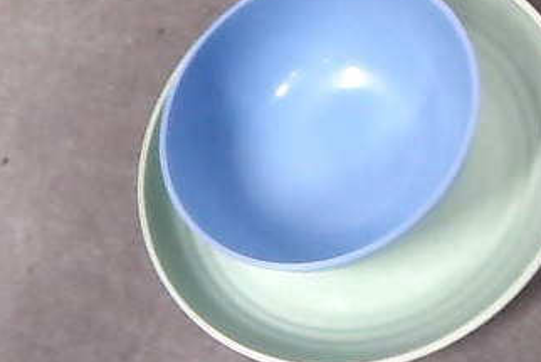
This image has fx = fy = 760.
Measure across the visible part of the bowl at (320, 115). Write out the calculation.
Physical size ~ 13.5 cm
Edge pixels: (186, 219), (454, 17)
Apparent size = sqrt((454 - 186)**2 + (219 - 17)**2) = 336 px
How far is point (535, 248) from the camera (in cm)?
29.2
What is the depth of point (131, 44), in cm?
44.1
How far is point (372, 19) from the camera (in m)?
0.343
